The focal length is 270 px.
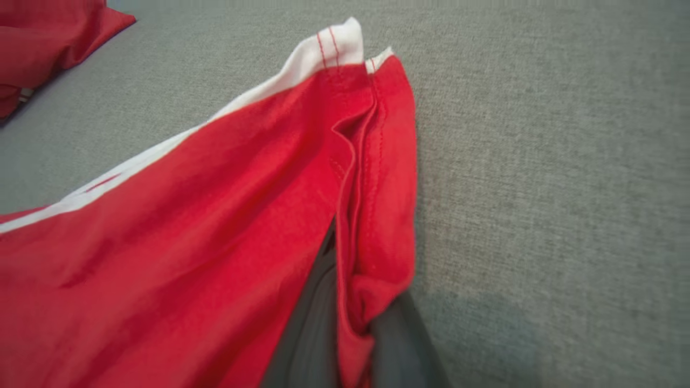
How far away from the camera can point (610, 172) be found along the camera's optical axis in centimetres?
9.1

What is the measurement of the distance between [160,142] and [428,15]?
17.7cm

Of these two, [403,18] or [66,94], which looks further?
[66,94]

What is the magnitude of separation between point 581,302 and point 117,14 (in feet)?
1.434

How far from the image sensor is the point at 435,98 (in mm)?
122

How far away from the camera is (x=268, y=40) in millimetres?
178

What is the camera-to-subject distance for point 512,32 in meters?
0.130

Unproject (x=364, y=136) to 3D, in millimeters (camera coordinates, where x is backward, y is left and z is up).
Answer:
(-108, -8, 23)

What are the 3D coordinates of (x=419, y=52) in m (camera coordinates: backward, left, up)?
(-0.138, -0.039, 0.073)

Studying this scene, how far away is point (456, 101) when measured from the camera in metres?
0.119

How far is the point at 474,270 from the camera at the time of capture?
3.54 inches

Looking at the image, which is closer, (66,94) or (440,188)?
(440,188)

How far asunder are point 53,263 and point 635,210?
0.806ft

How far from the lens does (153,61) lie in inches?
8.27

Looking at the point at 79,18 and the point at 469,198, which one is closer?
the point at 469,198

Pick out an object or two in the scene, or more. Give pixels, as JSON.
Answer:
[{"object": "red cloth", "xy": [188, 243]}]

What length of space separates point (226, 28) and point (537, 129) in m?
0.220

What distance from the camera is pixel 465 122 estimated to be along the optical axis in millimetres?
113
